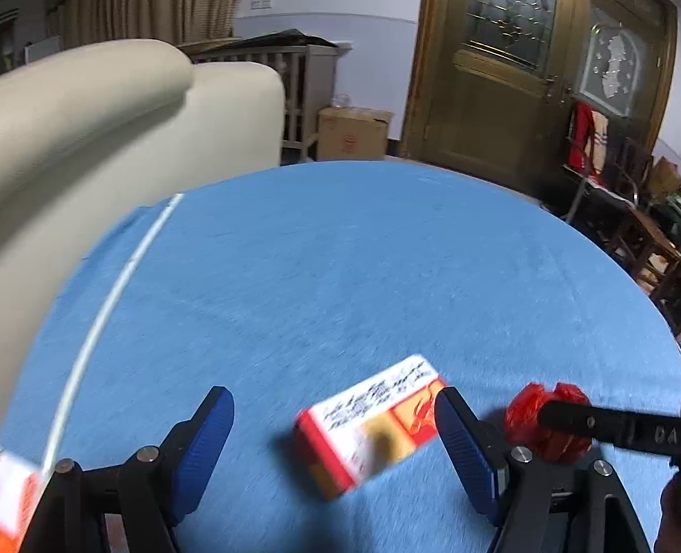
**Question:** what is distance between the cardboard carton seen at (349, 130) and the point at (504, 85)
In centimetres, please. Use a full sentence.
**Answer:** The real-world distance between the cardboard carton seen at (349, 130) and the point at (504, 85) is approximately 128.5 cm.

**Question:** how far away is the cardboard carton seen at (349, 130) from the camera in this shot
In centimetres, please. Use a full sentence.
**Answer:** From where the picture was taken, the cardboard carton seen at (349, 130) is about 188.6 cm away.

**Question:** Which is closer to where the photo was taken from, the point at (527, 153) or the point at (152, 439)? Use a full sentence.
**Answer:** Of the point at (527, 153) and the point at (152, 439), the shallower in depth is the point at (152, 439).

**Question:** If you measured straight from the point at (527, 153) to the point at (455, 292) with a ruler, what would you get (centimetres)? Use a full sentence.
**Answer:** The point at (527, 153) and the point at (455, 292) sit about 251.7 cm from each other.

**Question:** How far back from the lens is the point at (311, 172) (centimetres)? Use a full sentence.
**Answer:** The camera depth at the point at (311, 172) is 45.4 cm.

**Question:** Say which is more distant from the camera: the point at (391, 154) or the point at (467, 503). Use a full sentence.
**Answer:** Ranking the point at (391, 154) and the point at (467, 503) by depth, the farther comes out as the point at (391, 154).

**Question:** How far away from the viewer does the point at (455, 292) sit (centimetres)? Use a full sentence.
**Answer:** The camera is separated from the point at (455, 292) by 28.3 cm.

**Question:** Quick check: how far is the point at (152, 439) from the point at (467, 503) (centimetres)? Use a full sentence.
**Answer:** A string stretched from the point at (152, 439) to the point at (467, 503) would measure 20.3 cm.

